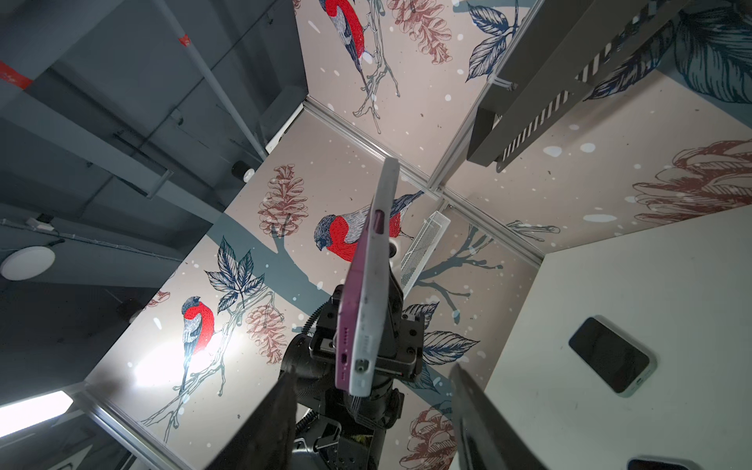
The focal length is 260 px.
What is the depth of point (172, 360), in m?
0.760
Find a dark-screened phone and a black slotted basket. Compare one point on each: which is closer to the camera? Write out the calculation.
Dark-screened phone: pixel (610, 354), depth ≈ 45.1 cm
Black slotted basket: pixel (528, 102), depth ≈ 31.6 cm
Depths: 31.6 < 45.1
Answer: black slotted basket
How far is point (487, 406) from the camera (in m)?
0.075
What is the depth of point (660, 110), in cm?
39.7
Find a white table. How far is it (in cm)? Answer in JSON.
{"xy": [671, 284], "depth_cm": 43.4}
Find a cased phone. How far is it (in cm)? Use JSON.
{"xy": [378, 227], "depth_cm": 13.5}
